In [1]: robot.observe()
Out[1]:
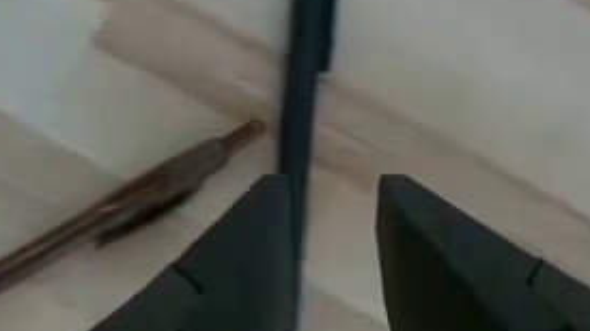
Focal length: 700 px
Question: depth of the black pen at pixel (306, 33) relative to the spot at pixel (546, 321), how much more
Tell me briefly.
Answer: 14.0 centimetres behind.

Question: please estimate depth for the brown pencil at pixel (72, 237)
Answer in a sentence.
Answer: That's 21.4 centimetres.

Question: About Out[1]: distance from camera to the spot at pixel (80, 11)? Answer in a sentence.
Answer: It's about 20.6 centimetres away.

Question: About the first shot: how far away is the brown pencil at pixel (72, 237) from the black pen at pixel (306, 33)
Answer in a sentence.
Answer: That's roughly 9.4 centimetres.

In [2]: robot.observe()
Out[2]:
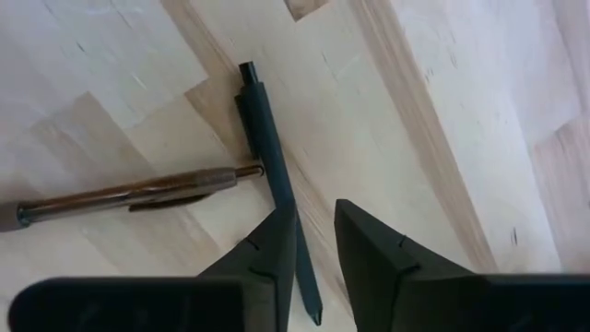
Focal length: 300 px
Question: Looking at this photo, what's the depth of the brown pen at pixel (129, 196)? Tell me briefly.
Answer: Maybe 13.1 centimetres.

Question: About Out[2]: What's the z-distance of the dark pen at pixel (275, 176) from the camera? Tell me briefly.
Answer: Around 14.3 centimetres.

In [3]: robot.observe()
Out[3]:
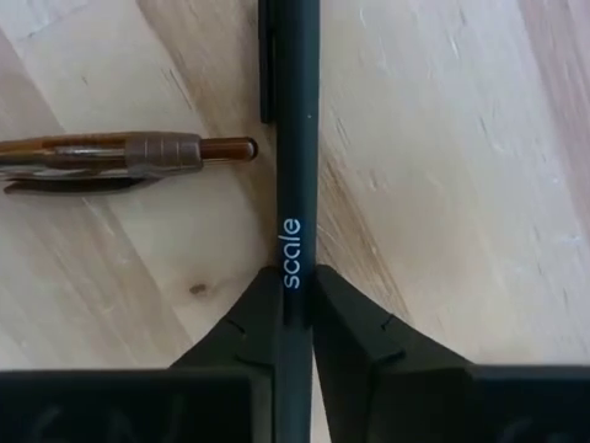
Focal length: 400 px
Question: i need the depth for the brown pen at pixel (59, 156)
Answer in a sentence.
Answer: The brown pen at pixel (59, 156) sits about 7.7 centimetres away.

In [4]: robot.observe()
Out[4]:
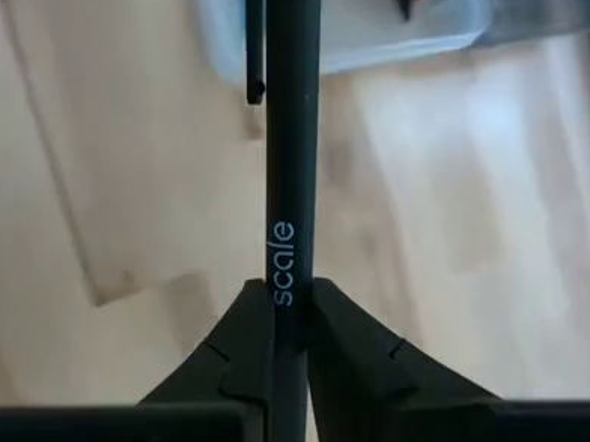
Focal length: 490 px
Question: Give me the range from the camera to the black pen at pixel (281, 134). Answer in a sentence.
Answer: It's roughly 9.3 centimetres from the lens.

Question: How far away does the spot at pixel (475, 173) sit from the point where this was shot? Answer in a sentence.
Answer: The spot at pixel (475, 173) sits about 28.4 centimetres away.

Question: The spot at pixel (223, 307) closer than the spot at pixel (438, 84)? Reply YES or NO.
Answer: YES.

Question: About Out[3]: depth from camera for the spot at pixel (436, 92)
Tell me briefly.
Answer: Roughly 9.2 centimetres from the viewpoint.

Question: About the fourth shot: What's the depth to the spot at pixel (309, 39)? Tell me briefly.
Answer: About 8.9 centimetres from the camera.

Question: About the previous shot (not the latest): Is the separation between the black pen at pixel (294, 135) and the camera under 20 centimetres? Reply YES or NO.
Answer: YES.

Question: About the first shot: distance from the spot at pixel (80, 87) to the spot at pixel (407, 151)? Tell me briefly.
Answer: Estimated: 10.1 centimetres.

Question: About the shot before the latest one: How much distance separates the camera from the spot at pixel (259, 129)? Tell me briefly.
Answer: Approximately 8.8 centimetres.

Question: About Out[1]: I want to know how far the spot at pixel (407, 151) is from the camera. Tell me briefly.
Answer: Depth: 21.5 centimetres.

